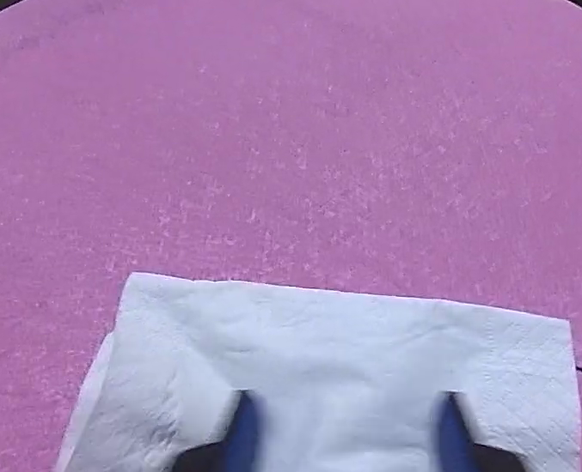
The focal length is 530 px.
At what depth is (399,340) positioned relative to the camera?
13.9cm

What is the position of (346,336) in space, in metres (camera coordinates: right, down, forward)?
(0.015, 0.027, 0.142)

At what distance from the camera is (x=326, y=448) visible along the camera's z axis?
0.121 metres

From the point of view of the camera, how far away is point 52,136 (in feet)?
0.697

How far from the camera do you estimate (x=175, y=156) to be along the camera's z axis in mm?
197

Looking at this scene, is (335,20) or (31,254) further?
(335,20)

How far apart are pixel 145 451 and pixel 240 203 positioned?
0.088 m

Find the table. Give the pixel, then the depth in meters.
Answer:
[351, 129], 0.202 meters

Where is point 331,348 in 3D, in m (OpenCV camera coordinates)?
(0.011, 0.030, 0.139)

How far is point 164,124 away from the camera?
211mm

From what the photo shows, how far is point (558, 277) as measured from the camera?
0.492ft

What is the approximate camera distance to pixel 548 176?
0.594 ft

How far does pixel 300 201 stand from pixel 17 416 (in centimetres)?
11.3

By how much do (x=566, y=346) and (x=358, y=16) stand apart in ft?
0.671

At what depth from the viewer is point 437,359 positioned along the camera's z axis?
0.441 feet

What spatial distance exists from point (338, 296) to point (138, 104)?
132mm

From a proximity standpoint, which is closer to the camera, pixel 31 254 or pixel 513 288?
pixel 513 288

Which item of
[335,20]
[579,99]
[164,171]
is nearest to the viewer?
[164,171]

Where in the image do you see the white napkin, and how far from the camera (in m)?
(315,454), 0.120 m
